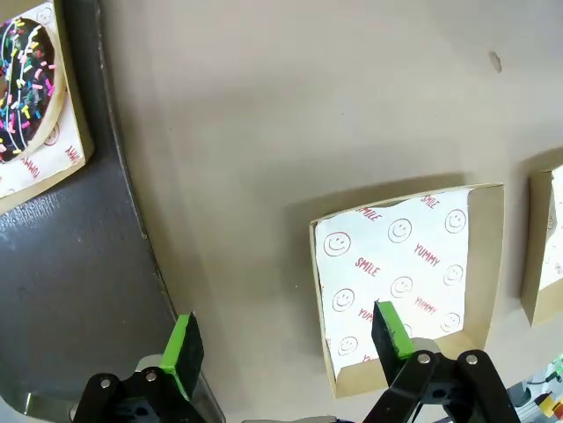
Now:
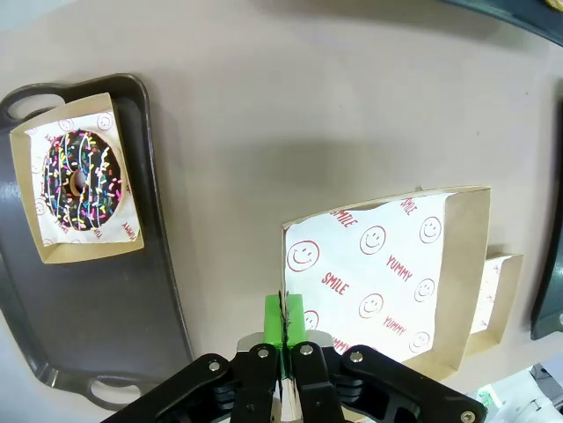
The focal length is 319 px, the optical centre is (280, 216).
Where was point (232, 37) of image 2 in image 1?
out of view
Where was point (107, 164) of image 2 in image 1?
[36, 44]
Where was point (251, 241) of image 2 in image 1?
[266, 147]
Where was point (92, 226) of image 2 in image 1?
[14, 145]
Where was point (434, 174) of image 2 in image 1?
[506, 41]
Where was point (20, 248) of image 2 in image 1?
out of view
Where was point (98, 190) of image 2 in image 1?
[20, 83]
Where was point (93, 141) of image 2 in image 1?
[22, 23]
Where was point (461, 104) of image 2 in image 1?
out of view
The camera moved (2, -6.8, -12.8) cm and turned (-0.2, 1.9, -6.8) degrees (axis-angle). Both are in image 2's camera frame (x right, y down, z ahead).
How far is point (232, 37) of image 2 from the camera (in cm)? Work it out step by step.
In image 1: out of view, so can't triangulate
Depth ~ 25.9 cm
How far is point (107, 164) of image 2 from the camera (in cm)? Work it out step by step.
In image 1: (36, 44)
Lens distortion: too large to triangulate
Depth ~ 24.3 cm
